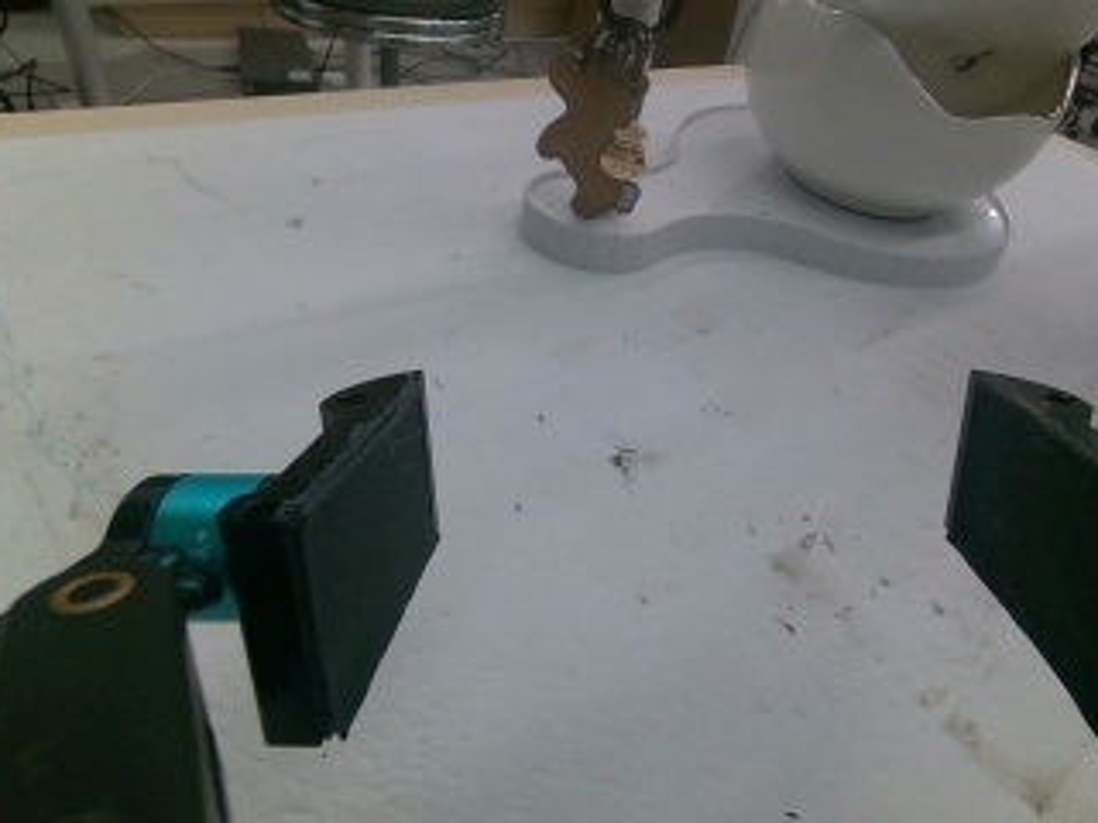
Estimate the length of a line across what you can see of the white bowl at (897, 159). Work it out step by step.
Real size: about 12.0 cm
Opposite edges: (749, 86), (1037, 149)
Size in the image = sqrt((1037 - 749)^2 + (149 - 86)^2) = 295 px
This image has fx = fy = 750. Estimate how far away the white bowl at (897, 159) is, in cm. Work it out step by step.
Depth = focal length * real size / size in the image = 750 * 12.0 / 295 = 30.5 cm
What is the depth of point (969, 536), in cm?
10.5
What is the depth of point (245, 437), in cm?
18.6
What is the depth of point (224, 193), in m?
0.273
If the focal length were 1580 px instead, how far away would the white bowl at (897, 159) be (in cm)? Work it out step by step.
Depth = focal length * real size / size in the image = 1580 * 12.0 / 295 = 64.3 cm
